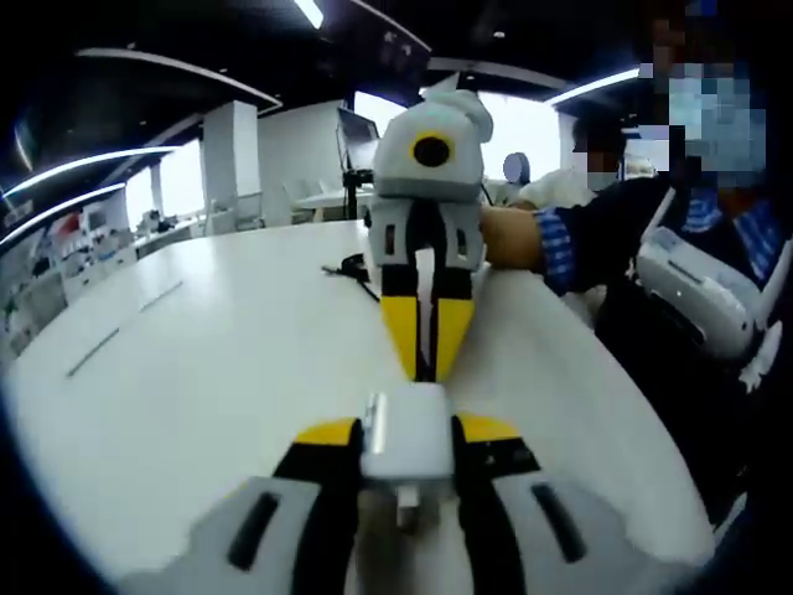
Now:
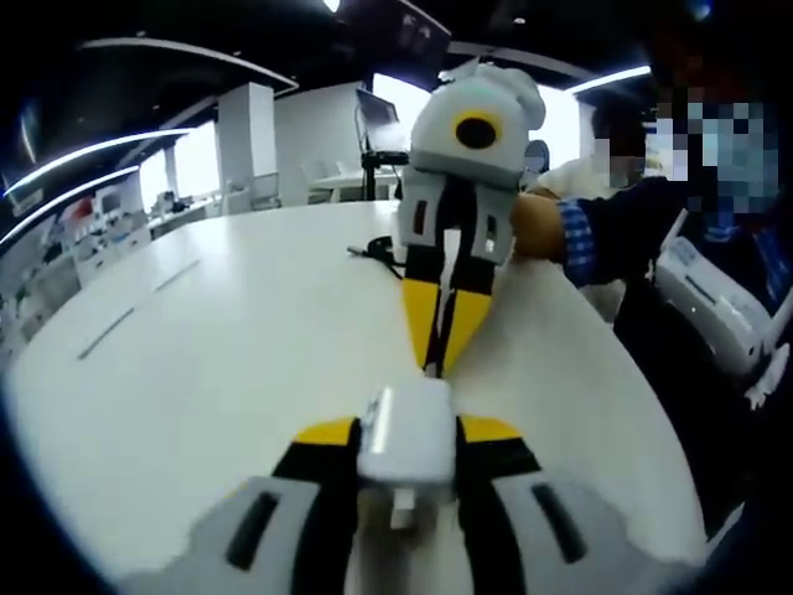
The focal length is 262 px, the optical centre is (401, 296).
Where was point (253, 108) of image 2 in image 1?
[237, 127]
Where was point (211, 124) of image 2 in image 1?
[196, 142]
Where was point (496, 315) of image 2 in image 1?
[480, 322]
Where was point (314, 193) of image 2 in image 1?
[296, 213]
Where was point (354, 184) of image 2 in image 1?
[336, 203]
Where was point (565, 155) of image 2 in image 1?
[546, 166]
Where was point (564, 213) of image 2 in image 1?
[541, 223]
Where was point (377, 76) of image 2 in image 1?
[358, 94]
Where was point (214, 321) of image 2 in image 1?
[198, 341]
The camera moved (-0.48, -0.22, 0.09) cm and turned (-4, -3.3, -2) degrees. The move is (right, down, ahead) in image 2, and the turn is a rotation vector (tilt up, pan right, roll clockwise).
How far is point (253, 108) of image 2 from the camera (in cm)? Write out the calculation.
In image 1: (237, 127)
Lens distortion: too large to triangulate
Depth by eye ≈ 288.4 cm
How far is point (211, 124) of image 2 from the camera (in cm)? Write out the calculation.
In image 1: (196, 142)
Lens distortion: too large to triangulate
Depth by eye ≈ 365.6 cm
